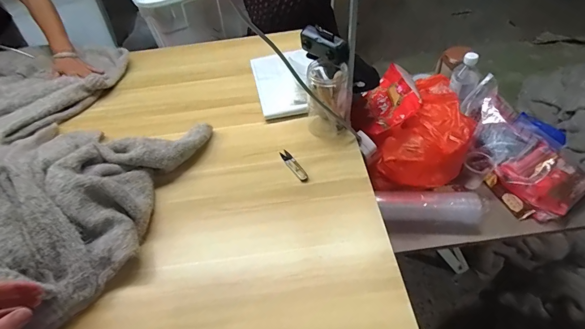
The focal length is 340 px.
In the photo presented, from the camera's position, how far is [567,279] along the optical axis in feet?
3.39

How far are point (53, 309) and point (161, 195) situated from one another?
0.831 ft

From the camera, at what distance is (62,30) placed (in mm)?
1022

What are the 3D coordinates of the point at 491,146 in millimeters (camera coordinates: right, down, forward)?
(482, -43, 832)

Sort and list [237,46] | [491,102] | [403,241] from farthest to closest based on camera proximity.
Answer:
[237,46]
[491,102]
[403,241]

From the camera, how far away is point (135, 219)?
593mm

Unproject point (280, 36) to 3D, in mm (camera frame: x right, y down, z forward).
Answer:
(-37, -384, 1026)

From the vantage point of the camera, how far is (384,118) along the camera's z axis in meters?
0.84

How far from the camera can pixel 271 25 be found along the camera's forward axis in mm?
1149

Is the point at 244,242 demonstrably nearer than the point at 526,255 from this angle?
Yes

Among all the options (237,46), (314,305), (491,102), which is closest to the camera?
(314,305)

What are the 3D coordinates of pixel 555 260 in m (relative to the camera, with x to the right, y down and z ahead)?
(0.876, 0.318, 1.142)

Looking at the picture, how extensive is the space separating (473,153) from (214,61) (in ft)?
2.52

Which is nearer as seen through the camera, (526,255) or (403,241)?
(403,241)

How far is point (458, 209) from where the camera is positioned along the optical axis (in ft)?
2.45

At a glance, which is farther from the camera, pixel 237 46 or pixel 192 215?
pixel 237 46

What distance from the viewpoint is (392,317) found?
1.599ft

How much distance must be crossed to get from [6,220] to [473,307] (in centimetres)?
125.3

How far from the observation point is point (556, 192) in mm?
747

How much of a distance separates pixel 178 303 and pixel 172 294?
19 millimetres

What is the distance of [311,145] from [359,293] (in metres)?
0.34

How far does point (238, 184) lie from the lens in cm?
69.1

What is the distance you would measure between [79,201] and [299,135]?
1.462 ft
